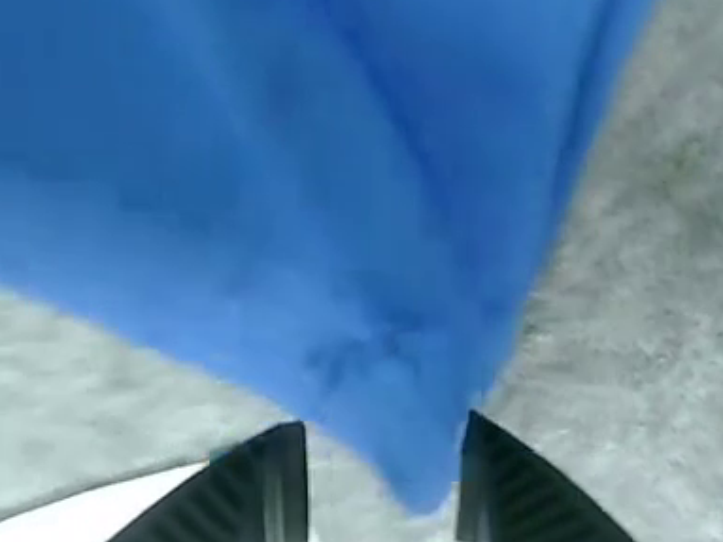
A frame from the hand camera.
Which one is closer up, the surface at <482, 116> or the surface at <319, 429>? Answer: the surface at <482, 116>
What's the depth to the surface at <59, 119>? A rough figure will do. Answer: 16 centimeters
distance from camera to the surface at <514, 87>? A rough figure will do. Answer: 15 centimeters
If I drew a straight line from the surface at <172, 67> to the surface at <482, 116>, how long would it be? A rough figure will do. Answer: 5 centimeters
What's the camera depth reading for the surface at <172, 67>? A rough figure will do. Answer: 15 centimeters
